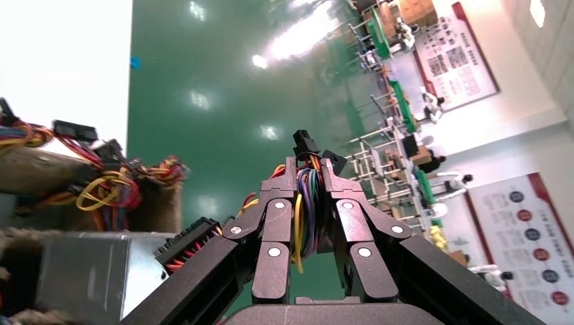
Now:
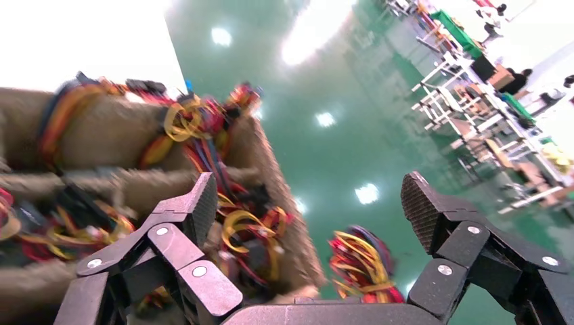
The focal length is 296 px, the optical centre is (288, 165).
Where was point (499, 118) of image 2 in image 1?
[408, 192]
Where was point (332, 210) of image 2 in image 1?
hidden
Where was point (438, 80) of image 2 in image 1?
[375, 138]
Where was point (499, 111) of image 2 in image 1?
[409, 186]
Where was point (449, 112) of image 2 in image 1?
[372, 173]
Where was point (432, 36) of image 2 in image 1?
[384, 98]
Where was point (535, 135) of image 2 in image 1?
[429, 215]
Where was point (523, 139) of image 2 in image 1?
[419, 217]
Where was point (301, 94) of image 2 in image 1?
[251, 110]
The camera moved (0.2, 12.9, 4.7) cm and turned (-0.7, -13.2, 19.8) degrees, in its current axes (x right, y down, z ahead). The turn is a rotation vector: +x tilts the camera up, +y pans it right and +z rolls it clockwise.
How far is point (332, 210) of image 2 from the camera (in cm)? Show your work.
In image 1: hidden, so can't triangulate
Depth by eye: about 184.4 cm
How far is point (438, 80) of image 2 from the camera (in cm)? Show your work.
In image 1: (375, 138)
Lens distortion: small
Without the rotation = (375, 138) rotated by (0.7, 13.2, -19.8) degrees = (438, 88)
Disparity in y = 88 - 80 = 8 px, too small to triangulate
Depth by eye: about 413.8 cm
